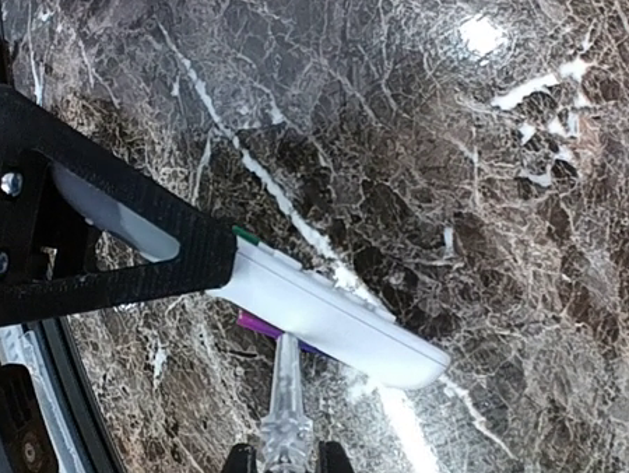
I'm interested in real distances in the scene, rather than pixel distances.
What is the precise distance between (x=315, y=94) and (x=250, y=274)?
0.100 metres

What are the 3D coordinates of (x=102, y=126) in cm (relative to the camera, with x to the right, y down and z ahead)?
(-13.5, -7.0, 27.9)

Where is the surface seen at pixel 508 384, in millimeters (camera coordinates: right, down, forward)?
(72, 55, 163)

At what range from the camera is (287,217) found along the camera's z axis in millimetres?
210

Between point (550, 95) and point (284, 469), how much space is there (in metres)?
0.146

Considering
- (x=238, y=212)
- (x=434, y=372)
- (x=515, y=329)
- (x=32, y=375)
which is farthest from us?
(x=32, y=375)

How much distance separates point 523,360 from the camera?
0.160 m

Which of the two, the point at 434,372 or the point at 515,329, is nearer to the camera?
the point at 434,372

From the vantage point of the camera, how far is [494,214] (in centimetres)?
16.5

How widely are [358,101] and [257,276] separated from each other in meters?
0.094

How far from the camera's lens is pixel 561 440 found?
0.498 ft

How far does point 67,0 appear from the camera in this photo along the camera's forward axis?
12.17 inches

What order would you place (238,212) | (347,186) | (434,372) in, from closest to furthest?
(434,372)
(347,186)
(238,212)

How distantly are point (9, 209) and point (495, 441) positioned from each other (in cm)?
18.1

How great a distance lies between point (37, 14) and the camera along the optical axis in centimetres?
33.8

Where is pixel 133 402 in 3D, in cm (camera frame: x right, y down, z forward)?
(-11.1, 10.4, 27.1)

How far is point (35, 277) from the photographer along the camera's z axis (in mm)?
125

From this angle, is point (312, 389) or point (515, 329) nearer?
point (515, 329)

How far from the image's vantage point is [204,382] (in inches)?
9.39

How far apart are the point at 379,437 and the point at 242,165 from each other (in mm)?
137

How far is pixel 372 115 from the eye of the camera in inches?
7.38

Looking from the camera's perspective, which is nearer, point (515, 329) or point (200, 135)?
point (515, 329)

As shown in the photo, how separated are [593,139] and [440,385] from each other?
0.350 ft
